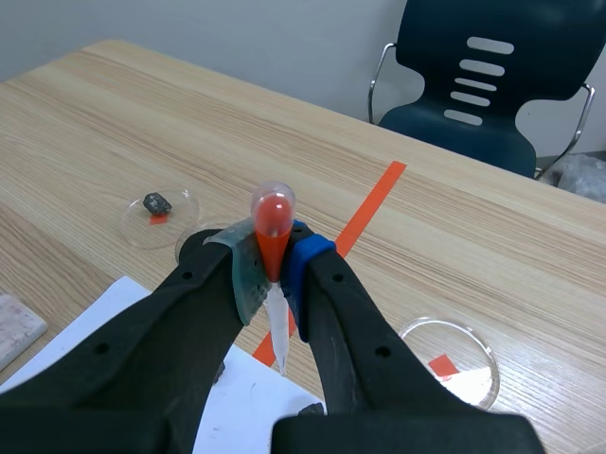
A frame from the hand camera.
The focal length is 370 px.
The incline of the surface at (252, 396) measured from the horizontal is 1°.
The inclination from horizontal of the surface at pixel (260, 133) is 0°.
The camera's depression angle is 50°.
